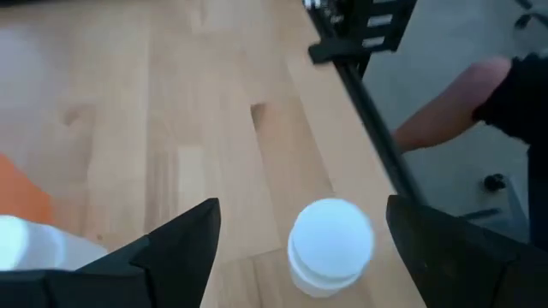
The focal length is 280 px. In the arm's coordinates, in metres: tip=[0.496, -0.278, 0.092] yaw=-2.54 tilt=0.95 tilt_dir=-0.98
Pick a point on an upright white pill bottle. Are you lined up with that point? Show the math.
Upright white pill bottle: pixel (330, 244)
Where the gripper would land if lowered straight down: (298, 222)
Gap right in the image ≈ 0.013 m
Gap up in the image ≈ -0.010 m
Image right, in the arm's axes = (cos(yaw), sin(yaw)) = (cos(-2.54), sin(-2.54)) = (-0.824, -0.566)
Image up, in the arm's axes = (-sin(yaw), cos(yaw)) = (0.566, -0.824)
Move = gap right × image right + gap up × image up = 0.013 × (-0.824, -0.566) + (-0.010) × (0.566, -0.824) = (-0.016, 0.001) m
Target = tip + move = (0.496, -0.278) + (-0.016, 0.001) = (0.480, -0.277) m
Length of the move = √((-0.016)² + 0.001²) = 0.016 m
Lined up (within 0.02 m)? 0.016 < 0.02, so yes
